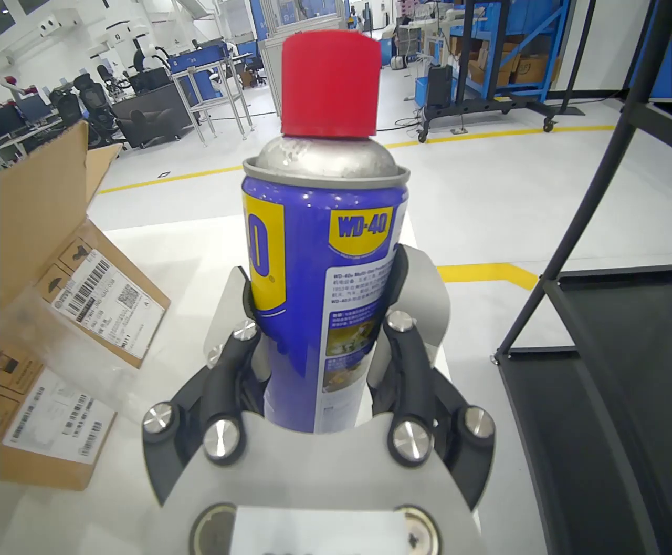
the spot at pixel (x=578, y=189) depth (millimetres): 1330
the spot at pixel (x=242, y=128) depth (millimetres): 3125
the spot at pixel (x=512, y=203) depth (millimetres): 1353
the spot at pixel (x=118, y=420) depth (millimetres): 264
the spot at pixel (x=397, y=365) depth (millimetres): 73
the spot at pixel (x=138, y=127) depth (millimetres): 3568
